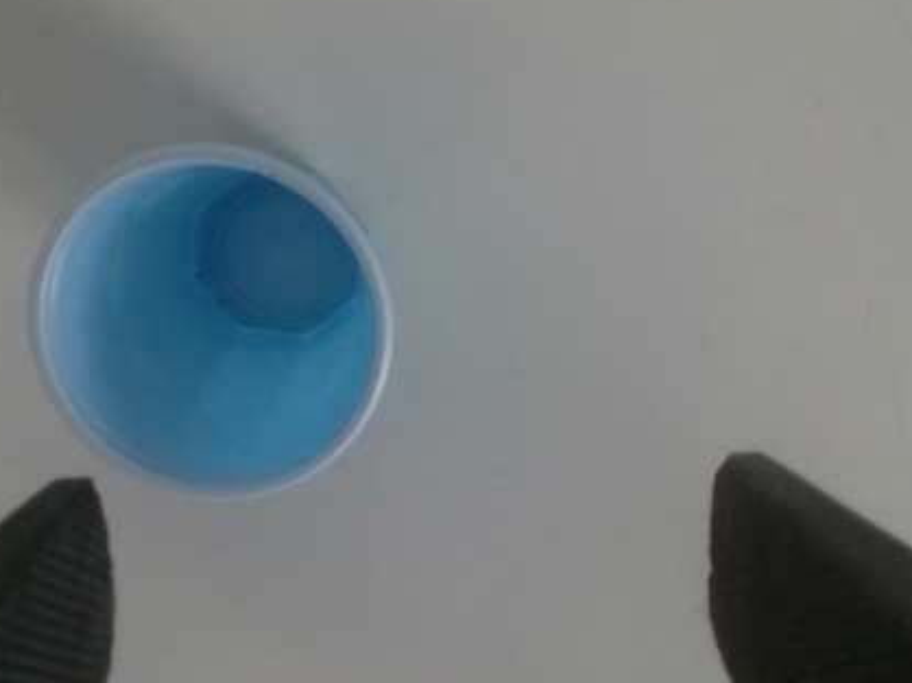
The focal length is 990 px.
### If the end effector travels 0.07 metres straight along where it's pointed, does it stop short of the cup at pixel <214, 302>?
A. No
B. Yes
B. Yes

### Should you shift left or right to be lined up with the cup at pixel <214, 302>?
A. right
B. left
B. left

